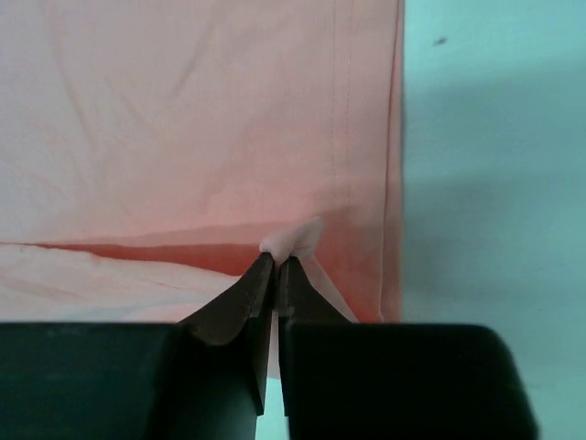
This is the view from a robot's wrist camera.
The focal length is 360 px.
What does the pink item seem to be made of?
Fabric

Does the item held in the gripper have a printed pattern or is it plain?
It is plain, with no printed pattern.

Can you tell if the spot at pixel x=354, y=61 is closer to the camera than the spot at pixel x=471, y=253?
Yes

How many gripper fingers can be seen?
Two gripper fingers can be seen.

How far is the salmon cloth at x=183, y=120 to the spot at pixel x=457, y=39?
About 12.9 cm

